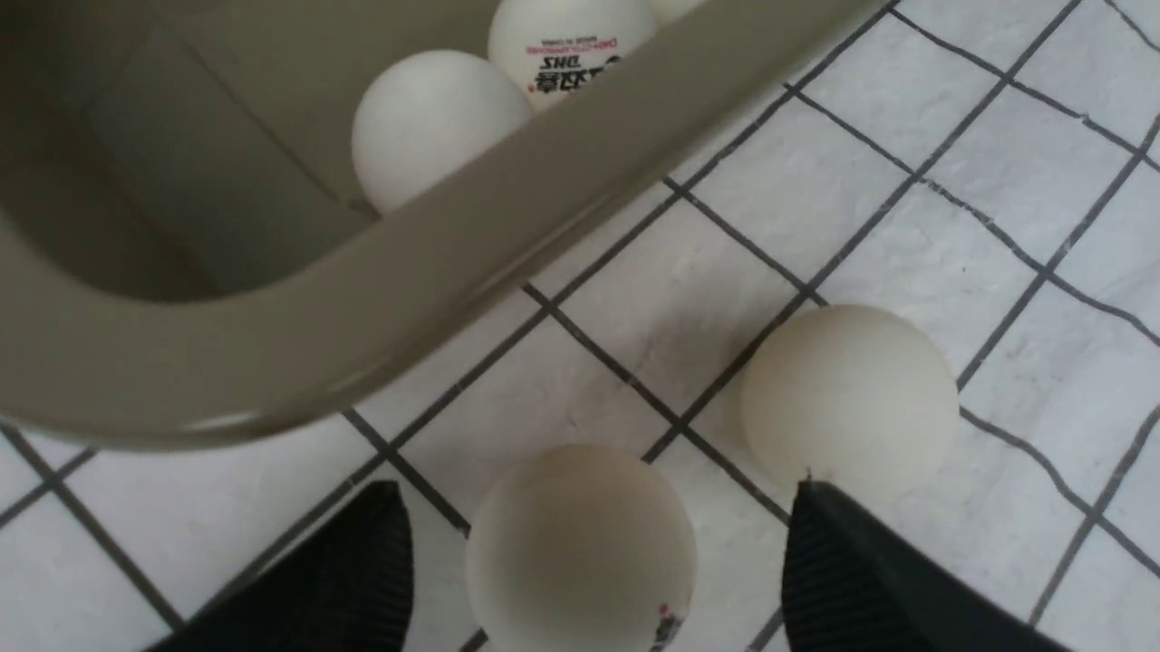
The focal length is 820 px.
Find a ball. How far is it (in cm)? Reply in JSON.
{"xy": [582, 546], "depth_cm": 12.7}
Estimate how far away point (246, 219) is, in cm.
18.2
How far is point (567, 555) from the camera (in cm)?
12.7
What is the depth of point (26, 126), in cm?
18.7
